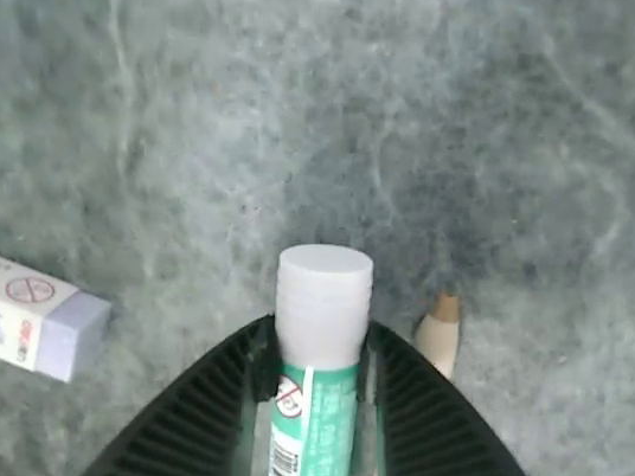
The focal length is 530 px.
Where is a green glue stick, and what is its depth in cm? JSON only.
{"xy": [325, 287], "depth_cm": 10.8}
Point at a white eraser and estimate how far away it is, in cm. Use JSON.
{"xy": [25, 320], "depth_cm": 12.0}
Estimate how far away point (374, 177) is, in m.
0.119
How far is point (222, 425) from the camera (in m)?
0.095
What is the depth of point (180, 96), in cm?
11.7
